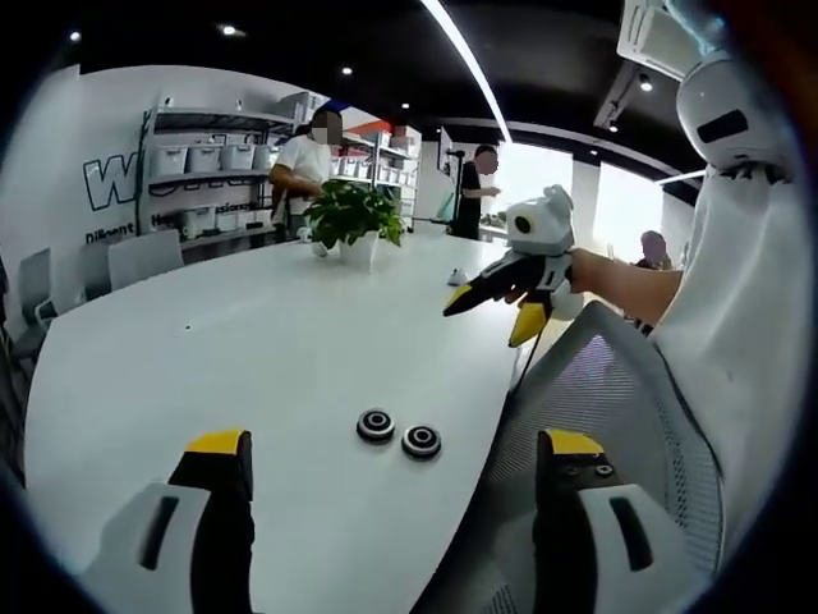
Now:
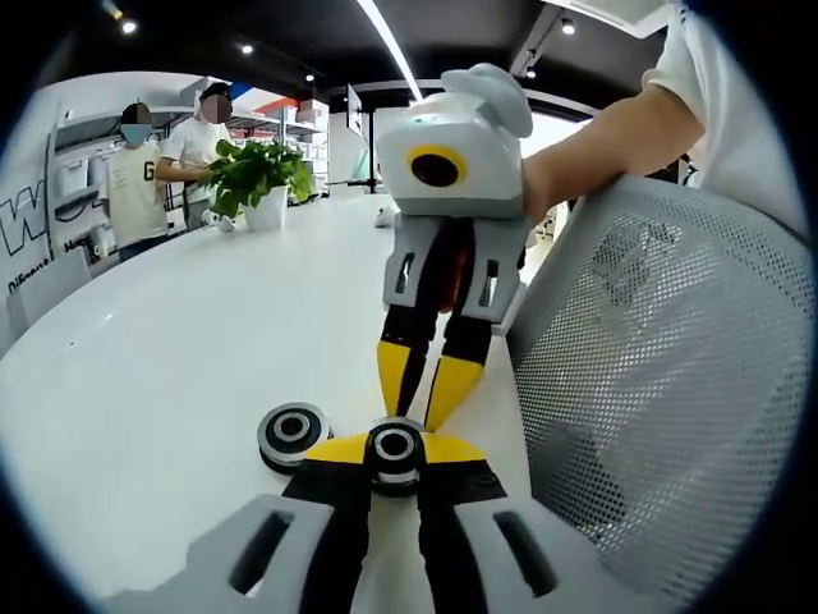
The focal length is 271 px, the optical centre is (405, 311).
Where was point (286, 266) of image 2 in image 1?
[376, 311]
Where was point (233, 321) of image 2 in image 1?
[338, 349]
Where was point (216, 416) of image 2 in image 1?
[329, 406]
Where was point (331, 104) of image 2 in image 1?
[424, 132]
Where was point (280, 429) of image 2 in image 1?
[371, 419]
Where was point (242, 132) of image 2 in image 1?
[337, 148]
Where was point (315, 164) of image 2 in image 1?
[403, 190]
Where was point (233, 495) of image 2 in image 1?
[336, 446]
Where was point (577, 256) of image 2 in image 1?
[564, 356]
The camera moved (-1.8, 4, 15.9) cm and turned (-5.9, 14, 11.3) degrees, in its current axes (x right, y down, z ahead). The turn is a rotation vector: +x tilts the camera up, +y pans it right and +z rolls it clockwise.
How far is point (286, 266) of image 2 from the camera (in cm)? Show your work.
Same point in image 1: (376, 311)
Lens distortion: too large to triangulate
Depth ≈ 41.4 cm
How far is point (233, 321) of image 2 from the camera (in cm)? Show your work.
Same point in image 1: (338, 349)
Lens distortion: too large to triangulate
Depth ≈ 25.5 cm
